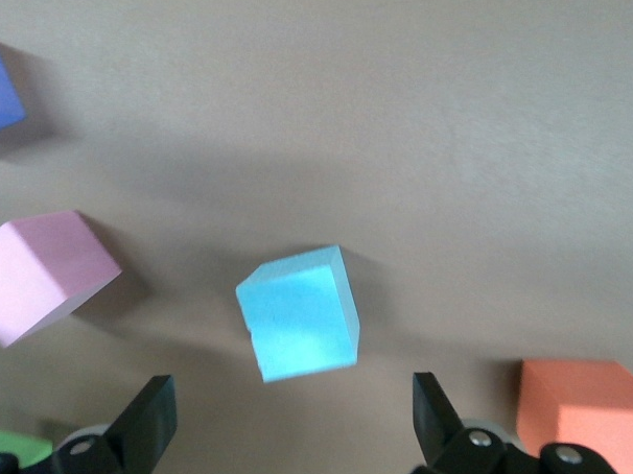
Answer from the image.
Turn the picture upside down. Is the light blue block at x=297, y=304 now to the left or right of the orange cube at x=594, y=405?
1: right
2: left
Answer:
1: right
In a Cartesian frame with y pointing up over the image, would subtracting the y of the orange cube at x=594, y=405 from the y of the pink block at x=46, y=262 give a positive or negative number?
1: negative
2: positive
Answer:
2: positive
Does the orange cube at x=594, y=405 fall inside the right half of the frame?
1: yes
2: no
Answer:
1: yes
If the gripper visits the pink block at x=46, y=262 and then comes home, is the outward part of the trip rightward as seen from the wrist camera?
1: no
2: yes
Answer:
1: no
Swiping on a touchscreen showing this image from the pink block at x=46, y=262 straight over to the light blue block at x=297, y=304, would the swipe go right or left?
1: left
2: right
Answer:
2: right
